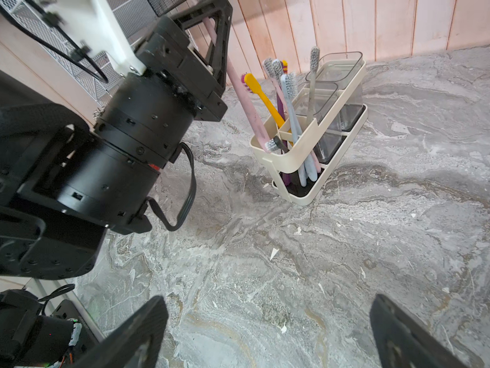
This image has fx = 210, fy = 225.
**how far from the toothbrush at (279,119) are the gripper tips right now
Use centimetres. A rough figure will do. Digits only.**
26

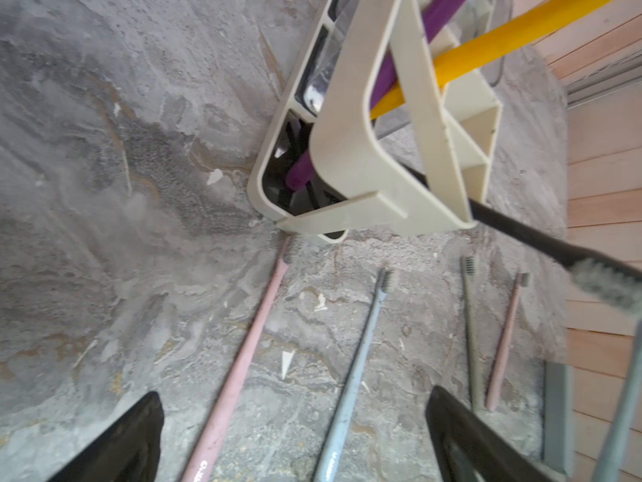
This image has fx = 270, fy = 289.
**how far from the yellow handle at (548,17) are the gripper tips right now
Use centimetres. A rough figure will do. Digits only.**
14

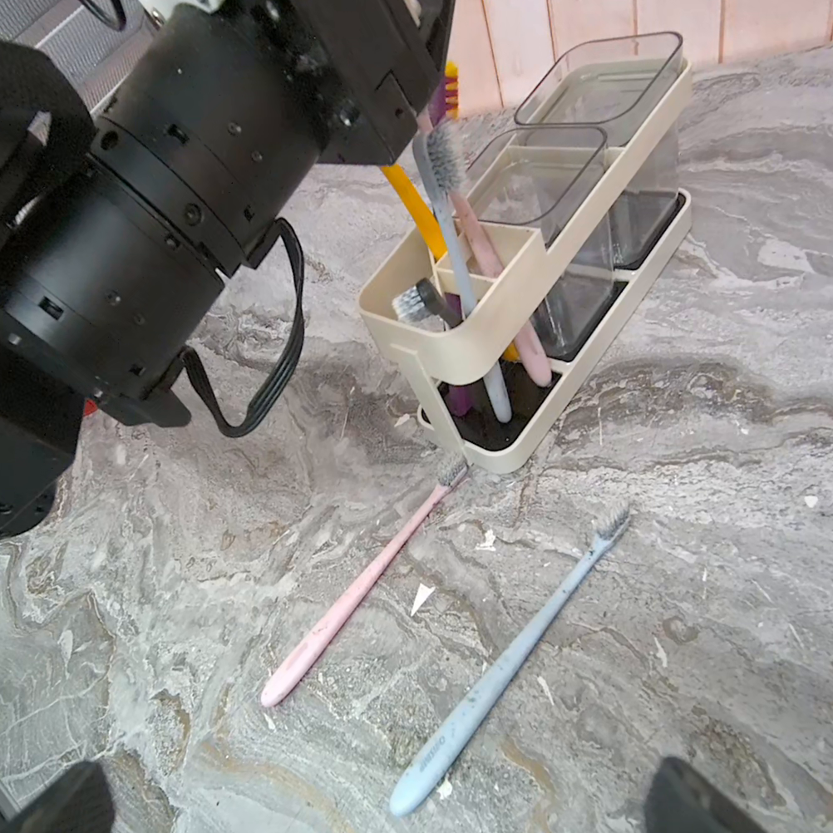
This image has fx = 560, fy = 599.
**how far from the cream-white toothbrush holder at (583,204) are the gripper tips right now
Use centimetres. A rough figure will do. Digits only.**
29

